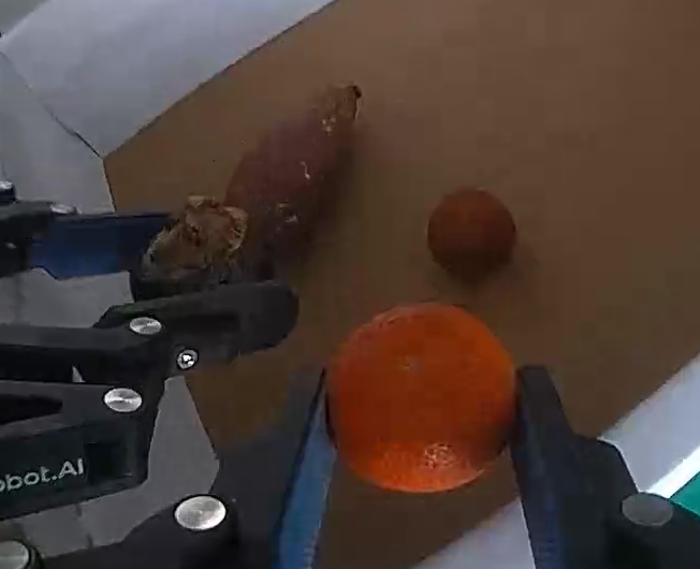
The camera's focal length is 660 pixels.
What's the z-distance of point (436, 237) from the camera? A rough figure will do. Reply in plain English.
In this image, the depth of point (436, 237) is roughly 24 cm.
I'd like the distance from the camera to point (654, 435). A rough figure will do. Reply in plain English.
Point (654, 435) lies at roughly 12 cm from the camera.
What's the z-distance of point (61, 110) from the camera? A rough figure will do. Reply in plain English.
Measured from the camera, point (61, 110) is 33 cm away.
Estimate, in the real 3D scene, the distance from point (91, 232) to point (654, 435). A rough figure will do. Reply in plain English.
The estimated distance from point (654, 435) to point (91, 232) is 16 cm.
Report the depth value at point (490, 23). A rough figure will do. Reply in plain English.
As far as I can tell, point (490, 23) is 30 cm from the camera.
